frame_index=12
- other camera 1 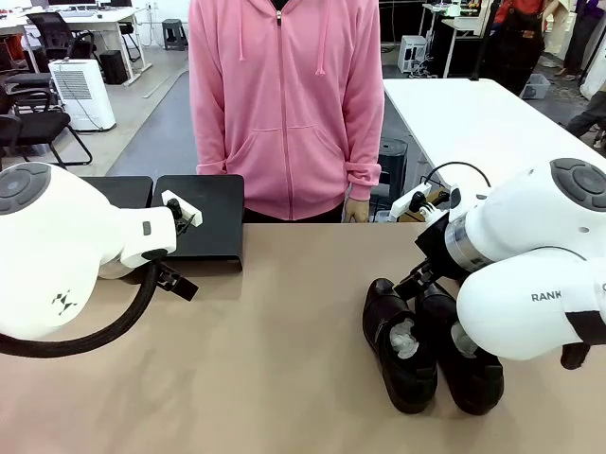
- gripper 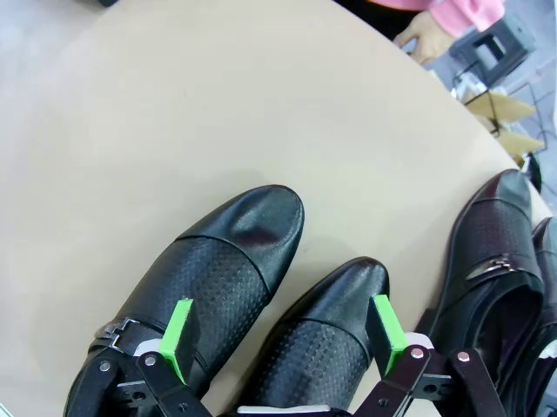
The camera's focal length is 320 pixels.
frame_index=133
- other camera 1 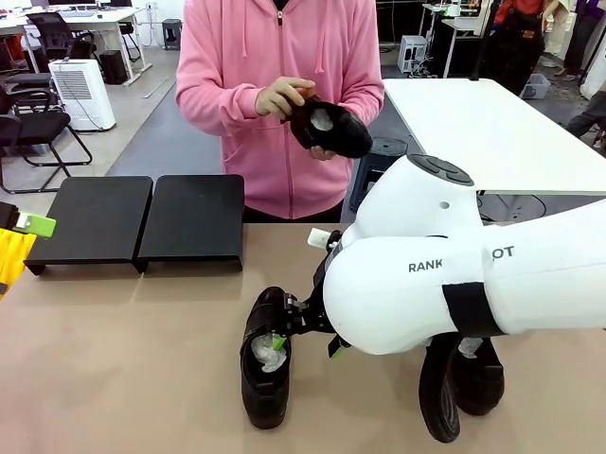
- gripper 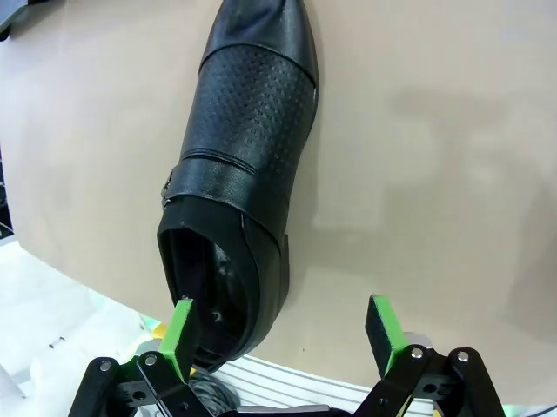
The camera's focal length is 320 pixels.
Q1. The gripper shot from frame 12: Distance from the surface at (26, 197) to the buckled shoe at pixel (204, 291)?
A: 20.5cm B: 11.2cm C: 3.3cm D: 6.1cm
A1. A

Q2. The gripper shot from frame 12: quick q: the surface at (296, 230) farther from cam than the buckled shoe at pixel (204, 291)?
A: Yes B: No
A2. A

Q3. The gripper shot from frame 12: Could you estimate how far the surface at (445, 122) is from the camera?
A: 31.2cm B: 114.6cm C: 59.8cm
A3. A

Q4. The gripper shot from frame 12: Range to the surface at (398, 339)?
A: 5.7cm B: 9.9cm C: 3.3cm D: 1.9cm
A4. B

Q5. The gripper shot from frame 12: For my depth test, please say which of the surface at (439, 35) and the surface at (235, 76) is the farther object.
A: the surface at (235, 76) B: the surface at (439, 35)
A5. B

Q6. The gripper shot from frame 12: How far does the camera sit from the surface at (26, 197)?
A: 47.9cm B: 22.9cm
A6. B

